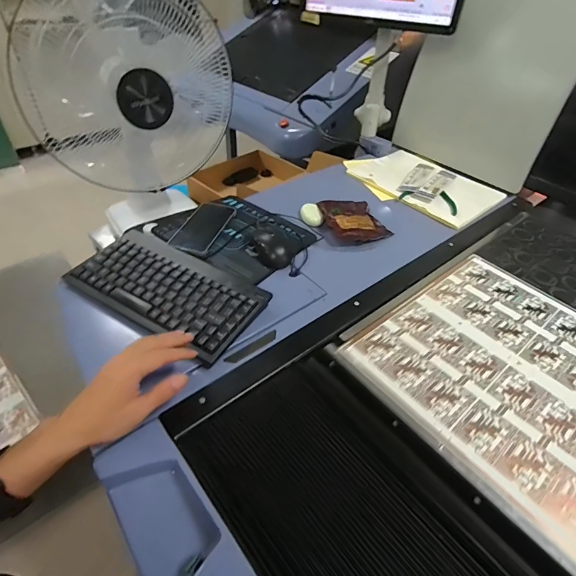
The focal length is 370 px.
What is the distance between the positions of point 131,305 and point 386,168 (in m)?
0.716

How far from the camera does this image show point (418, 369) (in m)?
0.503

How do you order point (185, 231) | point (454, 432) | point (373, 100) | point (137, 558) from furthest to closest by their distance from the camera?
point (373, 100)
point (185, 231)
point (454, 432)
point (137, 558)

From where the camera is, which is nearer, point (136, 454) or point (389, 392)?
point (136, 454)

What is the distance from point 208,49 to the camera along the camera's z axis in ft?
3.186

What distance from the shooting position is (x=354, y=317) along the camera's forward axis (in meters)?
0.569

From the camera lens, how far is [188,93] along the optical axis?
39.67 inches

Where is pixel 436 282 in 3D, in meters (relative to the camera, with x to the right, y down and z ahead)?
(0.260, -0.009, 0.643)

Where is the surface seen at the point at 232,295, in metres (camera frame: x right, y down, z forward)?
(-0.082, 0.012, 0.545)

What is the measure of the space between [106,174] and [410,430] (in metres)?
1.111

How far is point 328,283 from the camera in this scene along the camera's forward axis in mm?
625

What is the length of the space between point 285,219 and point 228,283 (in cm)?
24.7

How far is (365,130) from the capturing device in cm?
103.3

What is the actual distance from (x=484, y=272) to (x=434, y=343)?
22.4cm

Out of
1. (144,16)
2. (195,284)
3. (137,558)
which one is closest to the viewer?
(137,558)

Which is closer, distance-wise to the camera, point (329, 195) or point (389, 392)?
point (389, 392)

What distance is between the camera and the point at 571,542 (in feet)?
1.183

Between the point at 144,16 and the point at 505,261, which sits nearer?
the point at 505,261

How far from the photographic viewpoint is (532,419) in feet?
1.506

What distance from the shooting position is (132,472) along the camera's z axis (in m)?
0.393

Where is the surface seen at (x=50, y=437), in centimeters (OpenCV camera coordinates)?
(-23.3, 14.6, 36.1)

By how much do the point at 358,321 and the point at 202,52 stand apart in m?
0.854

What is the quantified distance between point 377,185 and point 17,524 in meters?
1.049
